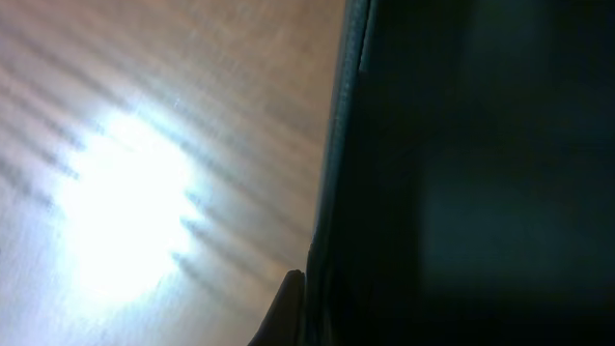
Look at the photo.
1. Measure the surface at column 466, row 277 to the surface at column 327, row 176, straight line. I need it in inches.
3.5 in
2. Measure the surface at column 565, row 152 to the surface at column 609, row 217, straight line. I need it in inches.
1.7 in
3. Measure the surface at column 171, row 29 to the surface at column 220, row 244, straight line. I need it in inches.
3.7 in
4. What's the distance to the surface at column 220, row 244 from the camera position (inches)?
6.1 in
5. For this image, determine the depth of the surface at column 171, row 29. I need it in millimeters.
128 mm
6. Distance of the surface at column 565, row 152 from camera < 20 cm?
Yes
